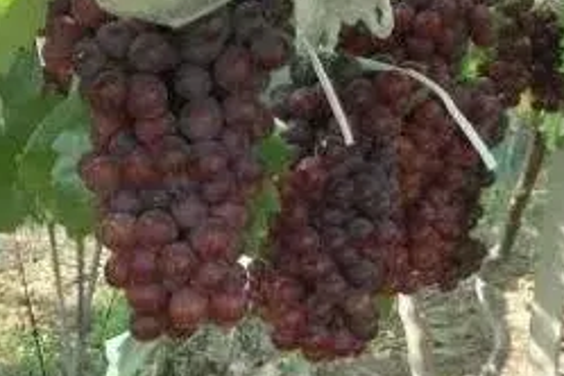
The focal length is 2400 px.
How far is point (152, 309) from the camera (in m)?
1.445
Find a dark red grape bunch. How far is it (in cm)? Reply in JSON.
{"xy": [171, 148], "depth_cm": 147.6}
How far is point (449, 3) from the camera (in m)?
1.751
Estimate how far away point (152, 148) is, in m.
1.483
